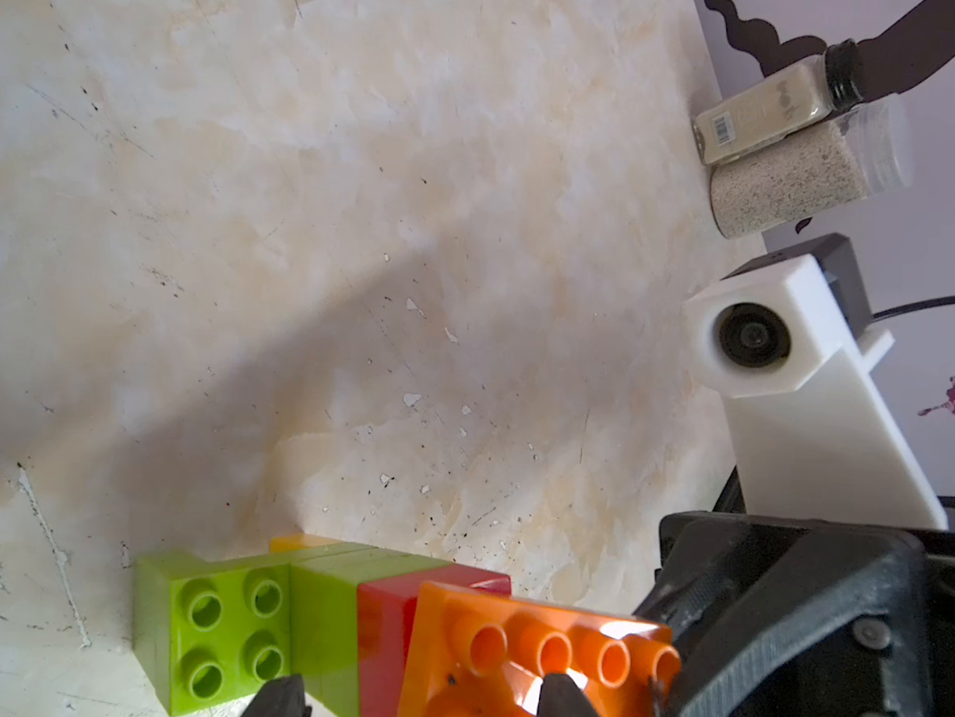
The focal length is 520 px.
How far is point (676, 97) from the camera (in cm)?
43.6
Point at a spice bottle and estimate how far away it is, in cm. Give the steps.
Location: (817, 88)
Edges: (768, 77), (792, 132)
Span in pixels = √((792 − 768)² + (132 − 77)²) = 60 px
Real span ≈ 4.4 cm
Distance = focal length × real span / span in pixels = 520 × 4.4 / 60 = 38.1 cm
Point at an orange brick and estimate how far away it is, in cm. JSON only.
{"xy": [484, 643], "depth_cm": 9.7}
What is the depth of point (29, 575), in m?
0.161
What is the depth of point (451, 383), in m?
0.268
